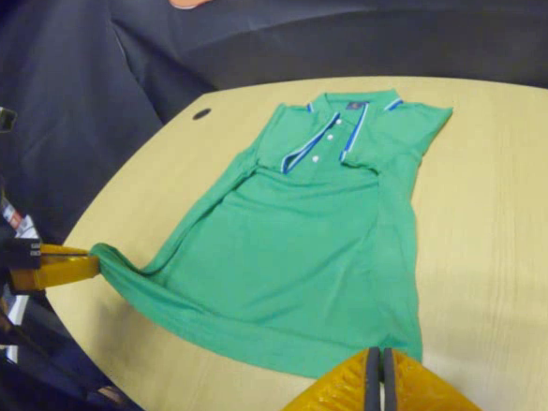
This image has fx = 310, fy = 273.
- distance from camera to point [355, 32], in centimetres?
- 53.0 cm
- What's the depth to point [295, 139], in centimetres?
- 48.8 cm
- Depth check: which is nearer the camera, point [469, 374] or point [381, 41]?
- point [469, 374]
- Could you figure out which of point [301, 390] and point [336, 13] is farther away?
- point [336, 13]
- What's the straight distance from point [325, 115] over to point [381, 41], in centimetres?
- 24.1 cm
